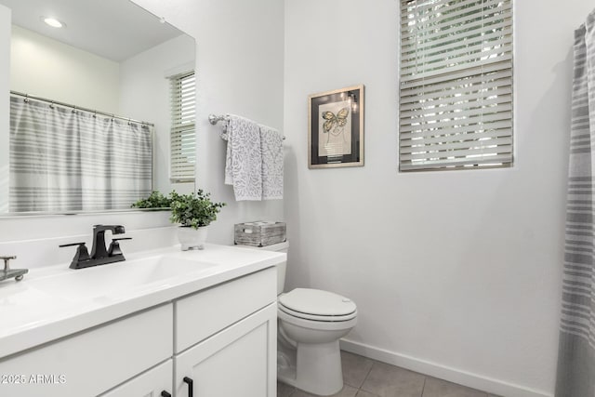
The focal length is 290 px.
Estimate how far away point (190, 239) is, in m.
1.335
